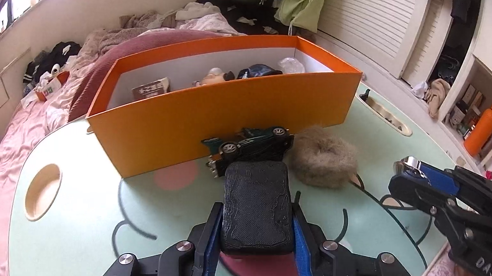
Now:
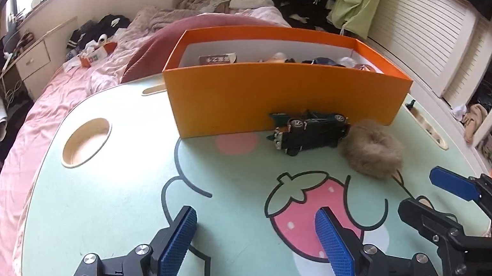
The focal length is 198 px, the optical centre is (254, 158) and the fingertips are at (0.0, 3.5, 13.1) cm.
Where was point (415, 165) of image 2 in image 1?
[375, 162]
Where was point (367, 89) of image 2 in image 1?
[310, 92]
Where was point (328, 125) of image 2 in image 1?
[267, 142]
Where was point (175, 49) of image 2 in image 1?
[104, 85]
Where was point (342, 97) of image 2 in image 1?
[284, 105]
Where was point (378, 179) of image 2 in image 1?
[332, 189]
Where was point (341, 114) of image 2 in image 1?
[282, 125]
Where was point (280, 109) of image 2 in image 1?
[215, 132]
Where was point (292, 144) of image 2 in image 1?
[230, 169]
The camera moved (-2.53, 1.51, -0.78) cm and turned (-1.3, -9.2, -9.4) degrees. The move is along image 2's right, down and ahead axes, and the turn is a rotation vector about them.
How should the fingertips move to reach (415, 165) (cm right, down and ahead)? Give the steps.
Match in image 1: (375, 162)
Lens distortion: too large to triangulate
Estimated depth ≈ 16.1 cm
Right of the camera ≈ 17.4 cm
Down from the camera ≈ 0.8 cm
From the fingertips = (right, down, depth) − fingertips = (17.4, 0.8, 16.1) − (0.0, 3.5, 13.1) = (17.4, -2.7, 3.0) cm
If I closed now, would that point be between the fingertips? no
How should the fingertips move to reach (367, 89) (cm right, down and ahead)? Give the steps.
Match in image 1: (310, 92)
Lens distortion: too large to triangulate
Estimated depth ≈ 15.0 cm
Right of the camera ≈ 10.2 cm
Down from the camera ≈ -6.3 cm
From the fingertips = (right, down, depth) − fingertips = (10.2, -6.3, 15.0) − (0.0, 3.5, 13.1) = (10.2, -9.8, 1.9) cm
If I closed now, would that point be between the fingertips? no
